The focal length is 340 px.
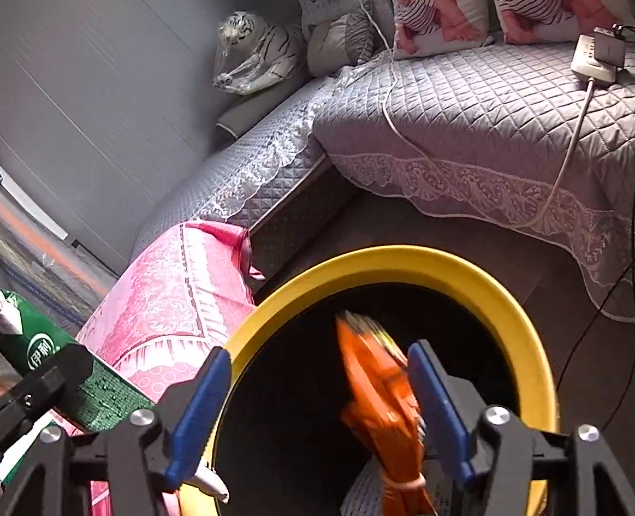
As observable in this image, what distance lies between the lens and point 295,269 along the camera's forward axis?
1284 mm

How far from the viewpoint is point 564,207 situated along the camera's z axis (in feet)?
1.281

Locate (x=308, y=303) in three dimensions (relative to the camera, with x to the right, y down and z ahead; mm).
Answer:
(-7, 39, 281)

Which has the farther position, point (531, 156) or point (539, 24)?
point (539, 24)

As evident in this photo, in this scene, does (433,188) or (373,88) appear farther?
(373,88)

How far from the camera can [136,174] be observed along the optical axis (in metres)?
1.758

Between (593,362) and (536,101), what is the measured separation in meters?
0.435

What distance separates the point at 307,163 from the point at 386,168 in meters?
0.353

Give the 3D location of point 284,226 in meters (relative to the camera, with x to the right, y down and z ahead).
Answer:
(-0.120, -0.114, 1.204)

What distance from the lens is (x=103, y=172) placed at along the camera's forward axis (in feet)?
5.429

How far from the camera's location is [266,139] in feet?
3.947

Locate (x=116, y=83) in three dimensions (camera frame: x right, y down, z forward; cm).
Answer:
(-116.8, -102.5, 150.4)

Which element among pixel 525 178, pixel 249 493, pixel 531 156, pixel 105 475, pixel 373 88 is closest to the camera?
pixel 105 475

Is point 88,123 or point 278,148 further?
point 88,123

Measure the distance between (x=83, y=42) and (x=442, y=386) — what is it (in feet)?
7.476

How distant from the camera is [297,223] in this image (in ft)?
4.014

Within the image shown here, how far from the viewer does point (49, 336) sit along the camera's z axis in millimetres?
118

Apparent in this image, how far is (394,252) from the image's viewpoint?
0.235 m

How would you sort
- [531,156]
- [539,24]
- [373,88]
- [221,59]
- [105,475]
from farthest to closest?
[221,59], [373,88], [539,24], [531,156], [105,475]

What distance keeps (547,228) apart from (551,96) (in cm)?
21.6

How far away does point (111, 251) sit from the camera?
1822mm

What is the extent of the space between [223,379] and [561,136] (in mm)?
474

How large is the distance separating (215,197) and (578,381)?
111.9 cm
